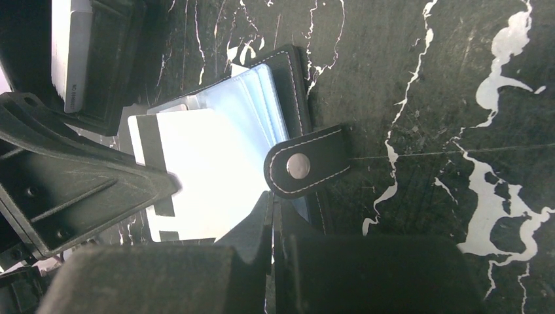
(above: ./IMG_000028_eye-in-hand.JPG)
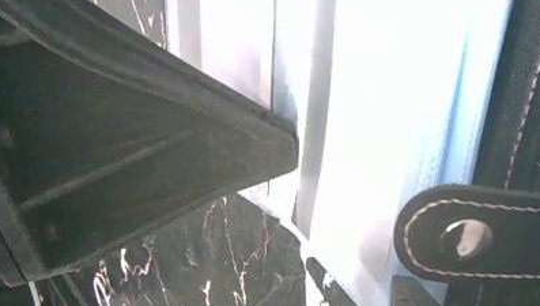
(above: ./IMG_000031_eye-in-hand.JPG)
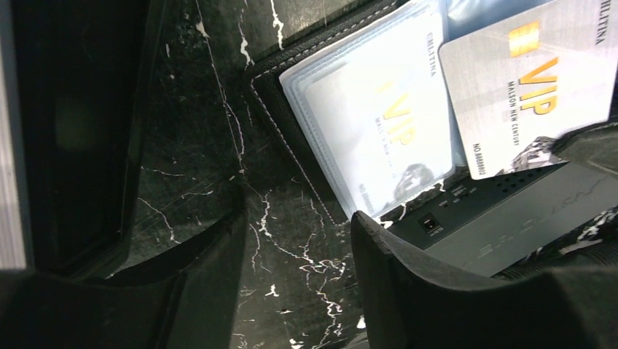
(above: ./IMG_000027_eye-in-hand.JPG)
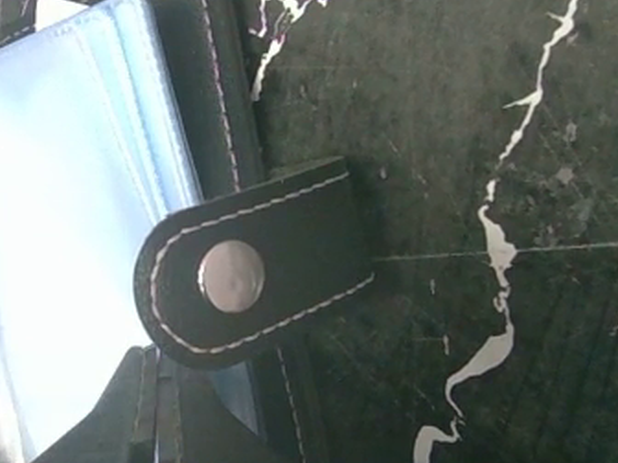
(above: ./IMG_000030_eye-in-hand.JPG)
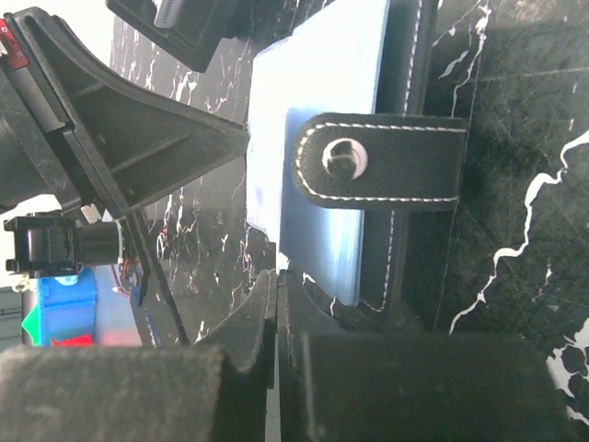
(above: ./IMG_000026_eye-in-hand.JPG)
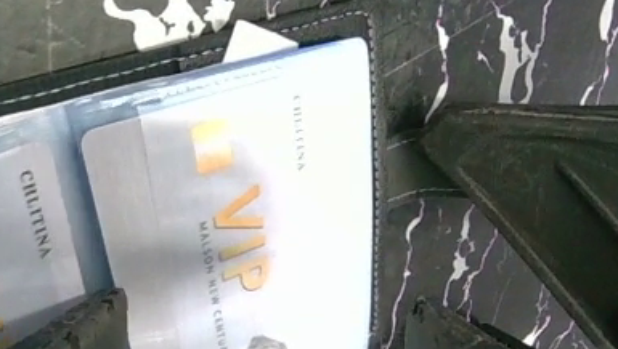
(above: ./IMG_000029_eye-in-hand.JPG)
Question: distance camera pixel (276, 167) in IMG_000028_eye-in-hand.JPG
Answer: From the look of it, pixel (276, 167) in IMG_000028_eye-in-hand.JPG is 0.101 m from the camera.

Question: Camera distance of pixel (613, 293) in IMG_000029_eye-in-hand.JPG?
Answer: From the lens, pixel (613, 293) in IMG_000029_eye-in-hand.JPG is about 0.187 m away.

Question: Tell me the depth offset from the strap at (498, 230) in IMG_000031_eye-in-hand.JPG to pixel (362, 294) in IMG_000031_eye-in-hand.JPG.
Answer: The range offset of pixel (362, 294) in IMG_000031_eye-in-hand.JPG beyond the strap at (498, 230) in IMG_000031_eye-in-hand.JPG is 0.058 m.

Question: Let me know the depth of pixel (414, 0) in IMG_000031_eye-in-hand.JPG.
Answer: In camera coordinates, pixel (414, 0) in IMG_000031_eye-in-hand.JPG has a depth of 0.129 m.

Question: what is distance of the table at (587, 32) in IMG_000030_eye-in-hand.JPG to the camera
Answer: The z-distance from the camera to the table at (587, 32) in IMG_000030_eye-in-hand.JPG is 0.111 m.

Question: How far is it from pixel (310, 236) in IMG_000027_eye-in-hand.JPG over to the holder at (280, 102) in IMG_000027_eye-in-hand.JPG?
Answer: The real-world distance between pixel (310, 236) in IMG_000027_eye-in-hand.JPG and the holder at (280, 102) in IMG_000027_eye-in-hand.JPG is approximately 0.093 m.

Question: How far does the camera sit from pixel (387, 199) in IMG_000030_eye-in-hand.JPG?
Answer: From where the picture was taken, pixel (387, 199) in IMG_000030_eye-in-hand.JPG is about 0.130 m away.

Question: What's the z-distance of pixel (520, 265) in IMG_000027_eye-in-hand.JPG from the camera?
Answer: The z-distance from the camera to pixel (520, 265) in IMG_000027_eye-in-hand.JPG is 0.300 m.

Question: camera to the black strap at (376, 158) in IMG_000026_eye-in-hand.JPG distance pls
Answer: Seen from the camera, the black strap at (376, 158) in IMG_000026_eye-in-hand.JPG lies at a depth of 0.102 m.

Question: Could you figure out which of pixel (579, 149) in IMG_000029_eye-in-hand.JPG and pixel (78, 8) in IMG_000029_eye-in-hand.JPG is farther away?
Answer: Comparing pixel (78, 8) in IMG_000029_eye-in-hand.JPG and pixel (579, 149) in IMG_000029_eye-in-hand.JPG, the more distant object is pixel (579, 149) in IMG_000029_eye-in-hand.JPG.

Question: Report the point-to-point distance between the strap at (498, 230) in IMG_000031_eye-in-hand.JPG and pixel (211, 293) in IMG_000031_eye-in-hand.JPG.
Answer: The distance from the strap at (498, 230) in IMG_000031_eye-in-hand.JPG to pixel (211, 293) in IMG_000031_eye-in-hand.JPG is 0.189 m.

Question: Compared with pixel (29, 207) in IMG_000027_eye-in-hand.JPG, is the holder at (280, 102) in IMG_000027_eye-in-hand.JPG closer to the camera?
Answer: no

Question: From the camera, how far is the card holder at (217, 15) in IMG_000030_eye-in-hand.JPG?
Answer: The depth at the card holder at (217, 15) in IMG_000030_eye-in-hand.JPG is 0.135 m.

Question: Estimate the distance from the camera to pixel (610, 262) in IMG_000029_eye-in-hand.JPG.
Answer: Measured from the camera, pixel (610, 262) in IMG_000029_eye-in-hand.JPG is 0.186 m away.

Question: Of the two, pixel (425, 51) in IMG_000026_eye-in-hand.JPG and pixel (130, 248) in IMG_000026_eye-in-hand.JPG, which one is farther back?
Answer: Depth comparison of pixel (425, 51) in IMG_000026_eye-in-hand.JPG and pixel (130, 248) in IMG_000026_eye-in-hand.JPG: the farther is pixel (130, 248) in IMG_000026_eye-in-hand.JPG.

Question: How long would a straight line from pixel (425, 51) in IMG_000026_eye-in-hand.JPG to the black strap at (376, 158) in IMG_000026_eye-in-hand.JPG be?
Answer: Measured point to point, pixel (425, 51) in IMG_000026_eye-in-hand.JPG and the black strap at (376, 158) in IMG_000026_eye-in-hand.JPG are 0.033 m apart.

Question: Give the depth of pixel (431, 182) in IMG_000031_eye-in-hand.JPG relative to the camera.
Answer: From the look of it, pixel (431, 182) in IMG_000031_eye-in-hand.JPG is 0.136 m from the camera.

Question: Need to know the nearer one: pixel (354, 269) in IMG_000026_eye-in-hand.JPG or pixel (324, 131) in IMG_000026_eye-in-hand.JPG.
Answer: Checking pixel (354, 269) in IMG_000026_eye-in-hand.JPG against pixel (324, 131) in IMG_000026_eye-in-hand.JPG, the one with less depth is pixel (324, 131) in IMG_000026_eye-in-hand.JPG.

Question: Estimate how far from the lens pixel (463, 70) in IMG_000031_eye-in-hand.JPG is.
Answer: From where the picture was taken, pixel (463, 70) in IMG_000031_eye-in-hand.JPG is about 0.121 m away.

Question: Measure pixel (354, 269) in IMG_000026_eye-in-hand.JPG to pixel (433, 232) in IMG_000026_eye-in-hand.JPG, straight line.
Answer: As the crow flies, pixel (354, 269) in IMG_000026_eye-in-hand.JPG to pixel (433, 232) in IMG_000026_eye-in-hand.JPG is 0.039 m.

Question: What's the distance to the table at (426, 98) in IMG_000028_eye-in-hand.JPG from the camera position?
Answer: The image puts the table at (426, 98) in IMG_000028_eye-in-hand.JPG at a depth of 0.103 m.

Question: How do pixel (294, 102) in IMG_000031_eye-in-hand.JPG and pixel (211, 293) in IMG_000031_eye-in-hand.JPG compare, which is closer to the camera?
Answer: Measured from the camera, the closer of pixel (294, 102) in IMG_000031_eye-in-hand.JPG and pixel (211, 293) in IMG_000031_eye-in-hand.JPG is pixel (294, 102) in IMG_000031_eye-in-hand.JPG.

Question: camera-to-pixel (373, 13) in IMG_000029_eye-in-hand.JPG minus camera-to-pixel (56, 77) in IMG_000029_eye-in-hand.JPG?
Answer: Relative to the camera, pixel (373, 13) in IMG_000029_eye-in-hand.JPG is deeper than pixel (56, 77) in IMG_000029_eye-in-hand.JPG by 0.052 m.

